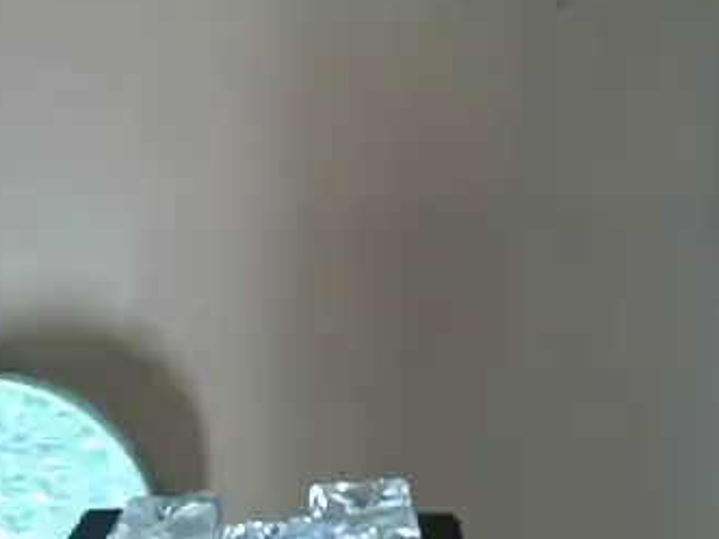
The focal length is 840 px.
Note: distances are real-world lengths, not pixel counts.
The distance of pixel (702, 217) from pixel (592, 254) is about 5.3 cm.
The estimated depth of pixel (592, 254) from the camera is 38.9 cm.
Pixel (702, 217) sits 39.1 cm from the camera.
